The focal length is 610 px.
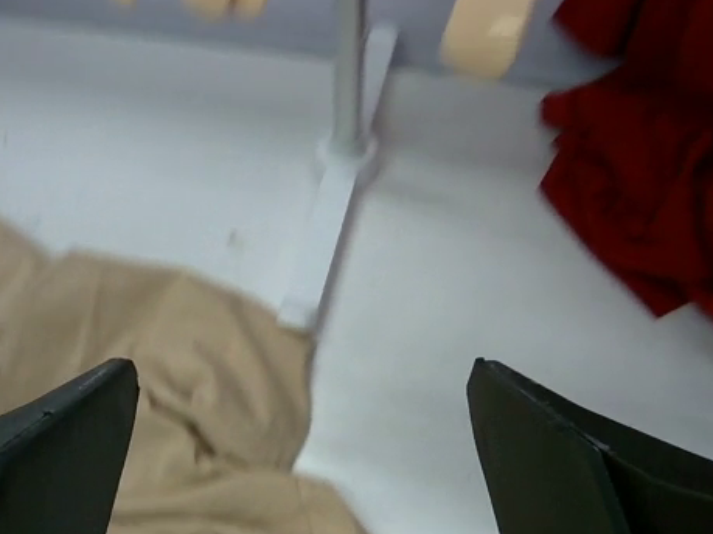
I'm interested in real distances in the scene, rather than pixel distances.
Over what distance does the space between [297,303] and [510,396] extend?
1.169ft

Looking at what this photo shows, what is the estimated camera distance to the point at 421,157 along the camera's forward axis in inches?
23.19

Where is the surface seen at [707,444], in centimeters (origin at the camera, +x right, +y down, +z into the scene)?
(23.6, 12.0, 42.9)

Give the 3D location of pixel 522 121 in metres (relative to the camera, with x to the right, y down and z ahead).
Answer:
(0.160, -0.141, 0.616)

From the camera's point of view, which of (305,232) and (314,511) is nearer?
(314,511)

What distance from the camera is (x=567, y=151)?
1.843 ft

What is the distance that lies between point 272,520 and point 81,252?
0.272m

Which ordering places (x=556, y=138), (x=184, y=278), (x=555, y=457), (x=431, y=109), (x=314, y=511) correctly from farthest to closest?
1. (x=431, y=109)
2. (x=556, y=138)
3. (x=184, y=278)
4. (x=314, y=511)
5. (x=555, y=457)

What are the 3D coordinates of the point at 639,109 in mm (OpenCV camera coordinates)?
(231, -129, 527)

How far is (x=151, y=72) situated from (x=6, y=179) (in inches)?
7.84

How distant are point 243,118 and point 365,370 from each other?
12.14 inches

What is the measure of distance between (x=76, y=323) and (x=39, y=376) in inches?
1.85

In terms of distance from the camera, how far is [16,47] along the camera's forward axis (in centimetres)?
70.6

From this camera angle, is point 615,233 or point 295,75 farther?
point 295,75

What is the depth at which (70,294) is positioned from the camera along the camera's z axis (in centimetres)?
45.3

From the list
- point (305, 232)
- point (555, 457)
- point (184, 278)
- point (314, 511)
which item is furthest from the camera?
point (305, 232)

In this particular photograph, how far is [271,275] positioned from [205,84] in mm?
269

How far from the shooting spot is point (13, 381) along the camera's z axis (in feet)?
1.404

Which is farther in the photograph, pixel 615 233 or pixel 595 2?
pixel 595 2

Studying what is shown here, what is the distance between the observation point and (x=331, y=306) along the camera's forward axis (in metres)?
0.493

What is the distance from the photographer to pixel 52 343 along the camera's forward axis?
0.440 meters

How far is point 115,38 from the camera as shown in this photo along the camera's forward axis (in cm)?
71.3

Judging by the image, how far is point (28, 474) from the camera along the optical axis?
0.291 ft
